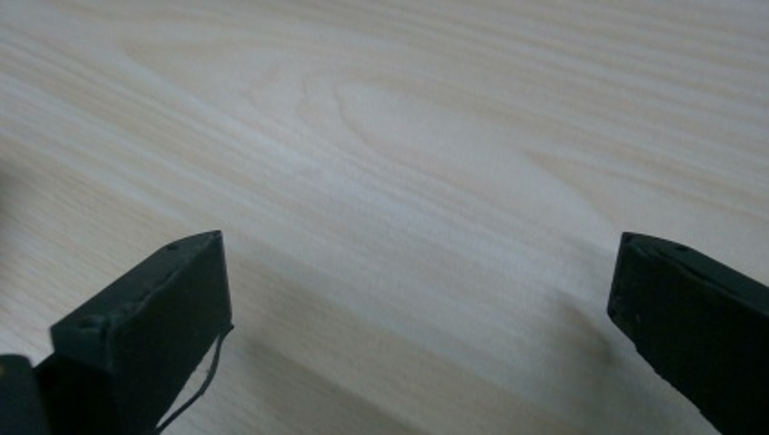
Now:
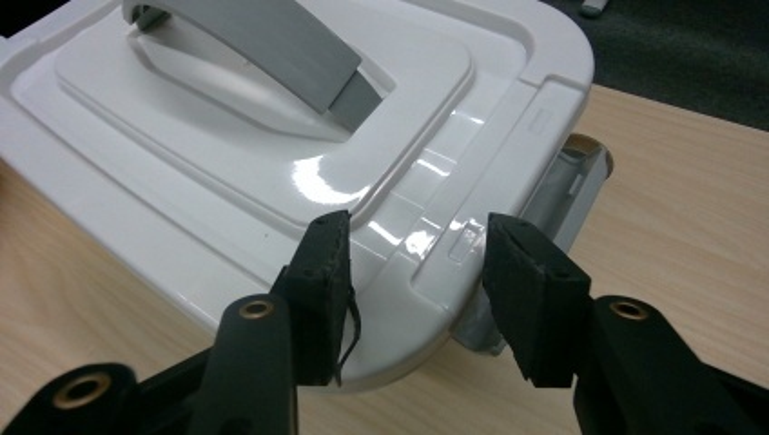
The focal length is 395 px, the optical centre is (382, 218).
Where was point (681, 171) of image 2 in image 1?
out of view
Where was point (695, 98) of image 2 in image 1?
out of view
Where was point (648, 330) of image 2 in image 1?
on the gripper
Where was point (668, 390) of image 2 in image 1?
on the gripper
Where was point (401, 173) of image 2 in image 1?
out of view
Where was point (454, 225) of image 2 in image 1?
out of view
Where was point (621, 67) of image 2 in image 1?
out of view
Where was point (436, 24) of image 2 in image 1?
out of view
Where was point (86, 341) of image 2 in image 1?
out of view
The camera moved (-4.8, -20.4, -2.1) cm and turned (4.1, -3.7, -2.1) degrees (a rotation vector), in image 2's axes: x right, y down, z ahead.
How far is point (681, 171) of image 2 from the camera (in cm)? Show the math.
Same point in image 1: out of view, so can't triangulate
Depth ≈ 27.4 cm
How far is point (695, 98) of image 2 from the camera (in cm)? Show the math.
Same point in image 1: out of view, so can't triangulate
Depth ≈ 114.9 cm
